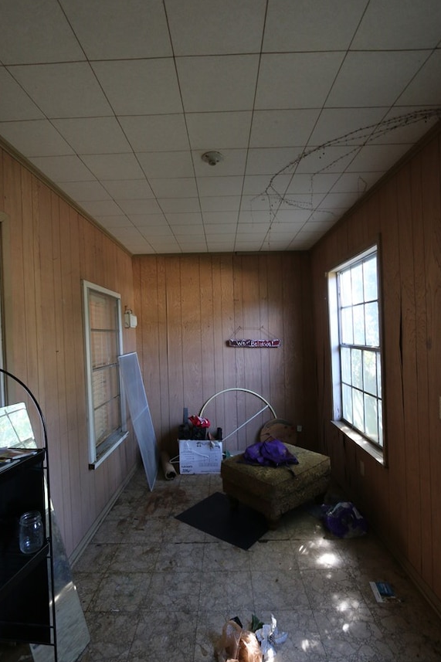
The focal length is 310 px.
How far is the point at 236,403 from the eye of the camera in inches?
154

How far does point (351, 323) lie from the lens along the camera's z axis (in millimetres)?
2993

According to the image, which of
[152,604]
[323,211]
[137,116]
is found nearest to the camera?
[137,116]

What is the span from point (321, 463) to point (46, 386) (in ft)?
7.37

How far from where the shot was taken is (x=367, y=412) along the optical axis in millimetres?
2647

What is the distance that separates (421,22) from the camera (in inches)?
42.2

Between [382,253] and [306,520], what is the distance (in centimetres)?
219

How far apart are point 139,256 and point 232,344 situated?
164cm

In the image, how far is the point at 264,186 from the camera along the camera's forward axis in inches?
86.9

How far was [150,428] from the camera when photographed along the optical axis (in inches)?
141

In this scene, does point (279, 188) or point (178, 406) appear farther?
point (178, 406)

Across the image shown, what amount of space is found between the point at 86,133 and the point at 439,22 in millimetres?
1495

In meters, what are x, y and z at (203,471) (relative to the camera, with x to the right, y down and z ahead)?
(-0.20, 1.65, 3.54)

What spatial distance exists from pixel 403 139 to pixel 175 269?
2741 millimetres

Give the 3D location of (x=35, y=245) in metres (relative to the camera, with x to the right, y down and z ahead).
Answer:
(-1.12, -0.52, 1.85)

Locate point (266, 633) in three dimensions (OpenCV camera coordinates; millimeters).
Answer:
(232, 1526, 1509)

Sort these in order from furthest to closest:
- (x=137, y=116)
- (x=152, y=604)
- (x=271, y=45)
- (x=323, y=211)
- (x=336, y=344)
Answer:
1. (x=336, y=344)
2. (x=323, y=211)
3. (x=152, y=604)
4. (x=137, y=116)
5. (x=271, y=45)

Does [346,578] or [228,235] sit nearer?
[346,578]

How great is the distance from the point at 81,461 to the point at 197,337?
6.63 feet

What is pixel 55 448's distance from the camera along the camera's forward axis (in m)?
1.94

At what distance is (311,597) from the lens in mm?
1783

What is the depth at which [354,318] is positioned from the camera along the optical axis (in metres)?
2.93

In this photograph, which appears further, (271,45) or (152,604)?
(152,604)
